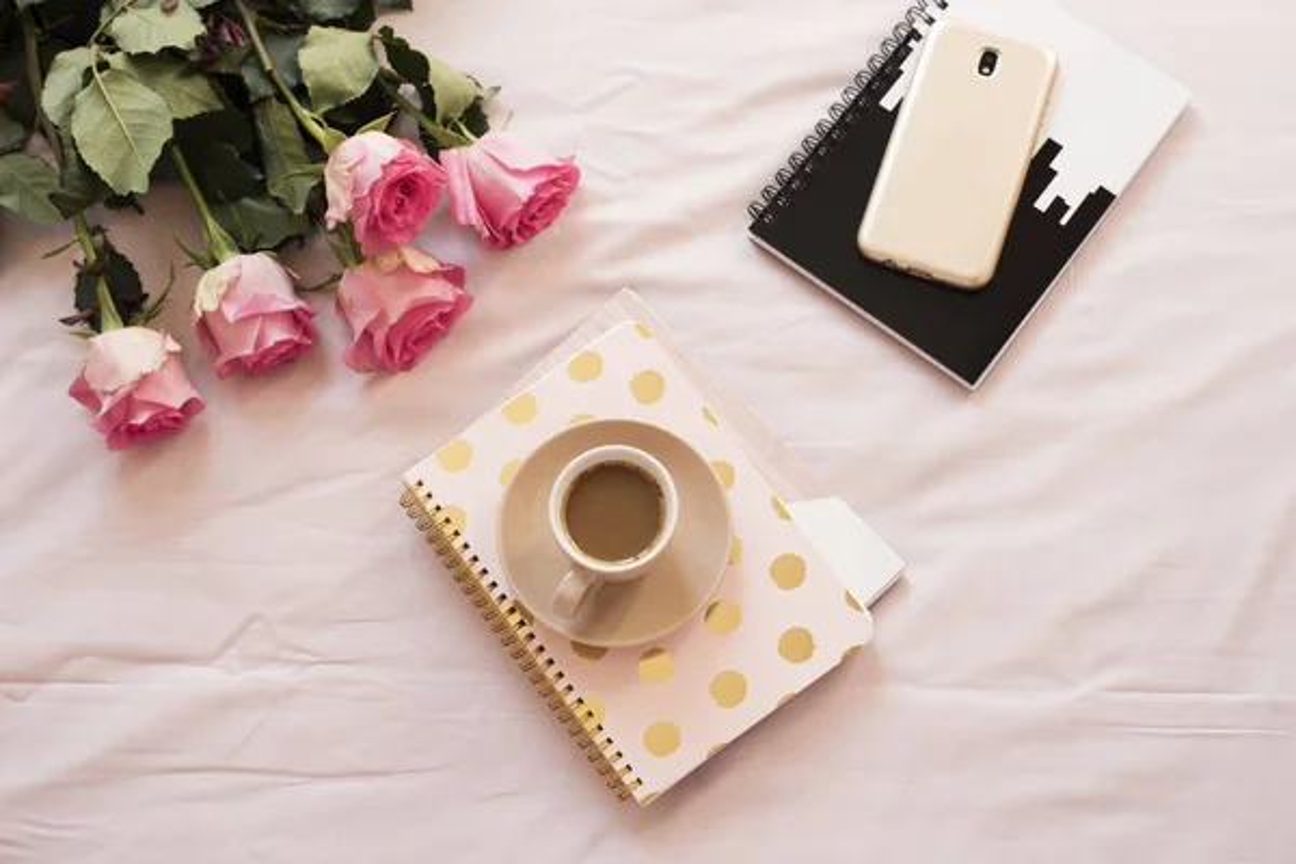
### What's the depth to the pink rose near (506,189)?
Around 96.1 cm.

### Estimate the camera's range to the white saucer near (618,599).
It's roughly 91.4 cm from the lens.

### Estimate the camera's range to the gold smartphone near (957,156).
Its depth is about 100.6 cm.

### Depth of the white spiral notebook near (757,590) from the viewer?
I'd say 93.2 cm.

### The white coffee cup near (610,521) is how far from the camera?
I'd say 90.1 cm.

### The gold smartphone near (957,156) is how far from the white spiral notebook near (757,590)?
Close to 27.9 cm.

